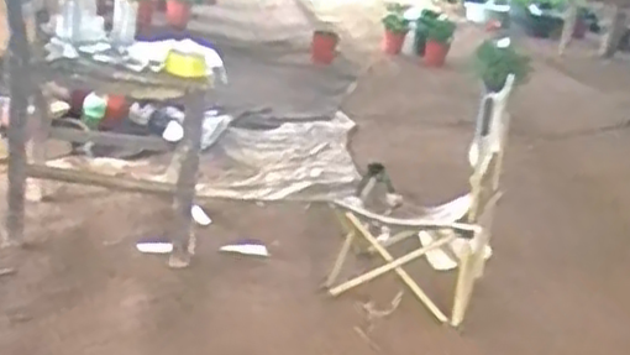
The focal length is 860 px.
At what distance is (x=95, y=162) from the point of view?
7.778 ft

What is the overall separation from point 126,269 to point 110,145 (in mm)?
621

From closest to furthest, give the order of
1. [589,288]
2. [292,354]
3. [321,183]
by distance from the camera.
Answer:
[292,354] < [589,288] < [321,183]

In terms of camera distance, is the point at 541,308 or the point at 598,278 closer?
the point at 541,308

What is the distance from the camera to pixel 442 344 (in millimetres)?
1728

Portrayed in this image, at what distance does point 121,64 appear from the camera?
1.752 metres

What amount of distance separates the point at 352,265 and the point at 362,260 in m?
0.051

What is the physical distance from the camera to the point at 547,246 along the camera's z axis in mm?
2391

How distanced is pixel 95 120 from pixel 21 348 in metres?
1.135

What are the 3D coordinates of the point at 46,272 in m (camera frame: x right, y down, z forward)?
(-0.567, 0.201, 1.797)

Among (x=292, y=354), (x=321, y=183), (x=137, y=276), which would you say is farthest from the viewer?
(x=321, y=183)

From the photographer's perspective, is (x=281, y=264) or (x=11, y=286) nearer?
(x=11, y=286)

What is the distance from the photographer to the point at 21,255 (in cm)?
183.0

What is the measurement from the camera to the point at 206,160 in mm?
2493

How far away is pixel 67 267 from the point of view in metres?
1.825

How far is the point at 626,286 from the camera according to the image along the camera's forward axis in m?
2.265

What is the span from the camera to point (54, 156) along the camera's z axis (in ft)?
7.635

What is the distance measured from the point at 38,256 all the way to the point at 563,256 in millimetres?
1386

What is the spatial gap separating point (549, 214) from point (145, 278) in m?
1.287

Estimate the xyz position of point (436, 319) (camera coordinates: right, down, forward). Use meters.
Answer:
(0.252, 0.295, 1.790)

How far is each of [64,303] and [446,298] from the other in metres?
0.809

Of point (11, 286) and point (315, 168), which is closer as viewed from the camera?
point (11, 286)

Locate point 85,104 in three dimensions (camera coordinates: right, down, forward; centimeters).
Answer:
(-66.0, -21.0, 246.6)
